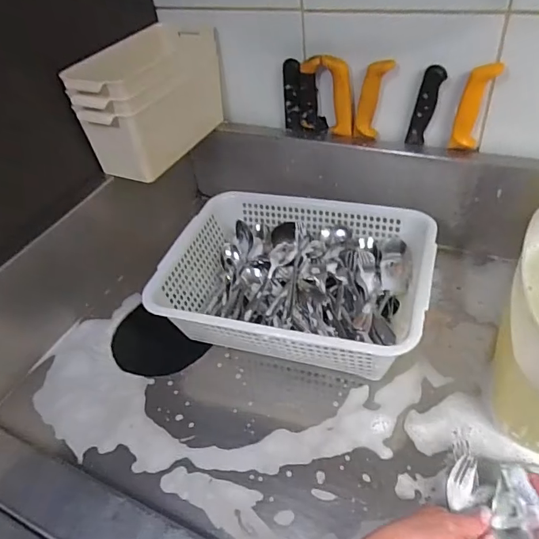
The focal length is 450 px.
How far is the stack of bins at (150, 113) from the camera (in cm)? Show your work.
Edges: (71, 107), (214, 35)
Real size: about 29.1 cm
Apparent size = sqrt((214 - 71)^2 + (107 - 35)^2) = 160 px
Depth = focal length * real size / apparent size = 450 * 29.1 / 160 = 81.8 cm
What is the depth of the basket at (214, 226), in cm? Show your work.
Edges: (169, 248), (429, 307)
Real size: about 43.4 cm
Apparent size = sqrt((429 - 169)^2 + (307 - 248)^2) = 267 px
Depth = focal length * real size / apparent size = 450 * 43.4 / 267 = 73.1 cm
